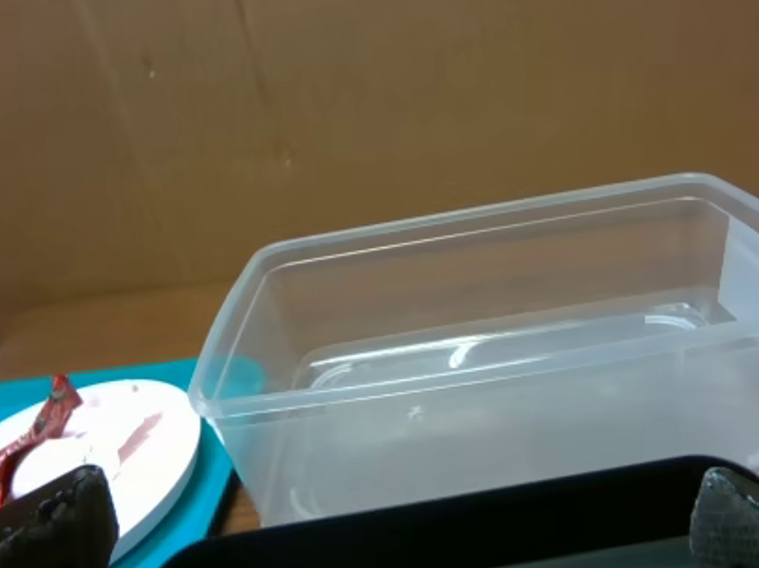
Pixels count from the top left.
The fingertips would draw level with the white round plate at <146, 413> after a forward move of 27 cm.
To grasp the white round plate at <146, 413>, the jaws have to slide left.
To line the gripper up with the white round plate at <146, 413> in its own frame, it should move 18 cm to the left and 19 cm down.
